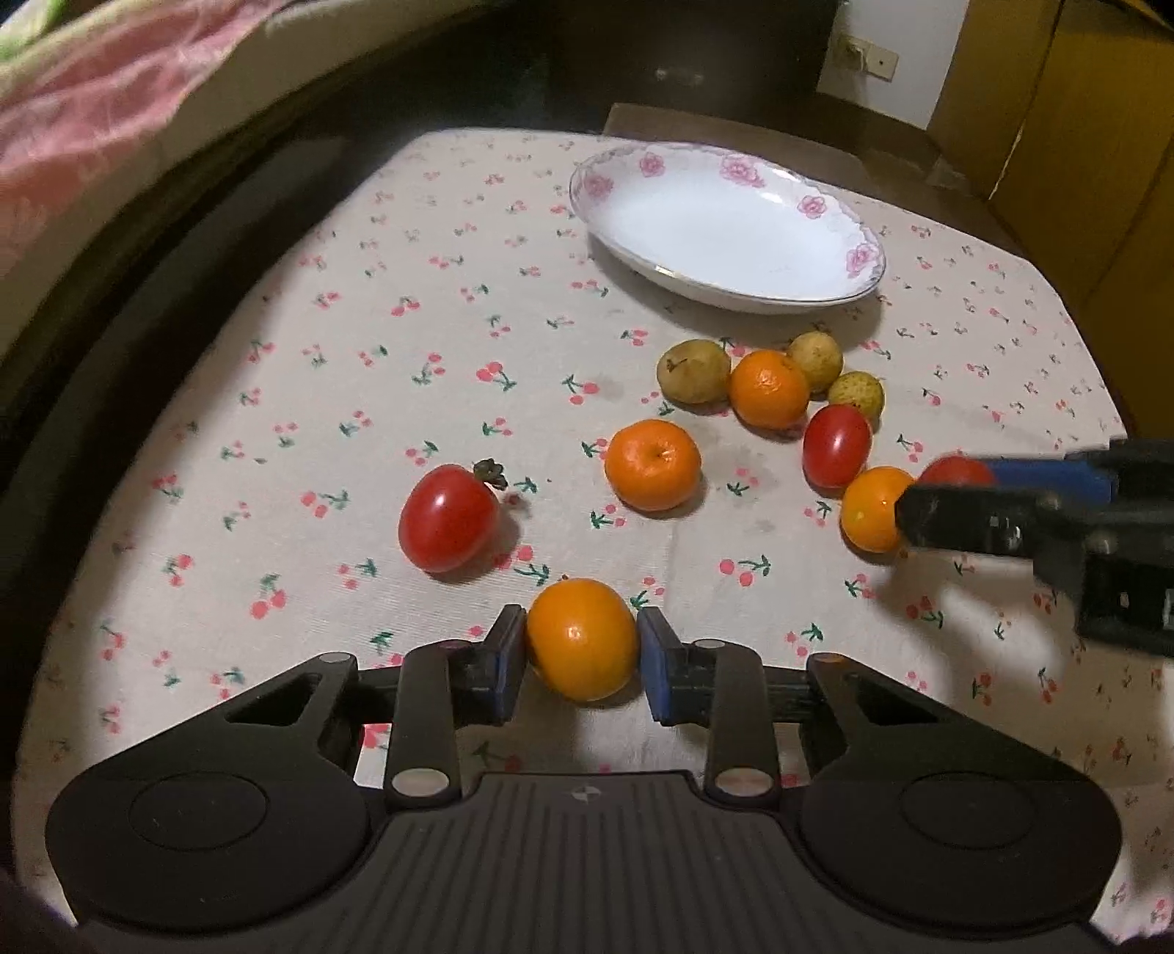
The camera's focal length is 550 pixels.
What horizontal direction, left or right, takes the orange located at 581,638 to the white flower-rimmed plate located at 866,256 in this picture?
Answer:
right
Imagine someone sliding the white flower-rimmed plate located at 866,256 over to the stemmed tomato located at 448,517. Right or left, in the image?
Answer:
left
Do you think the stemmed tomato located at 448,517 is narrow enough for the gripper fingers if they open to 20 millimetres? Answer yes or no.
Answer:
No.
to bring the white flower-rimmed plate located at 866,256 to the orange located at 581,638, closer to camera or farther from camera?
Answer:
closer
